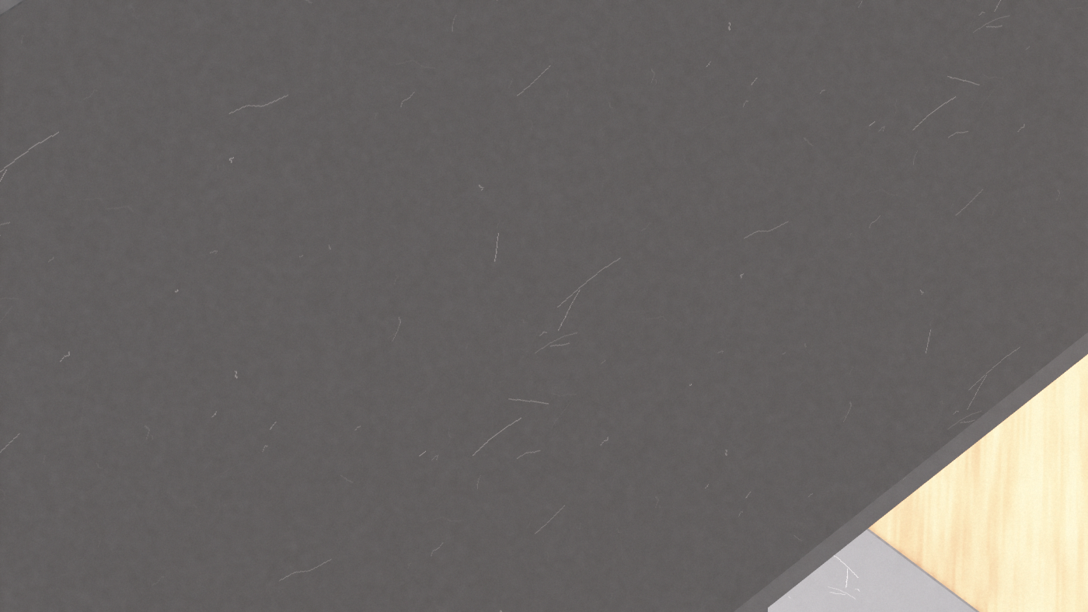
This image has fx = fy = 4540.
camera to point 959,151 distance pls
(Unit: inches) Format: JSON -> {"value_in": 45.9}
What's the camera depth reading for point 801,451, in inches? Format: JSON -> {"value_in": 47.0}
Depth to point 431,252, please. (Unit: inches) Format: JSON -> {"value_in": 39.9}
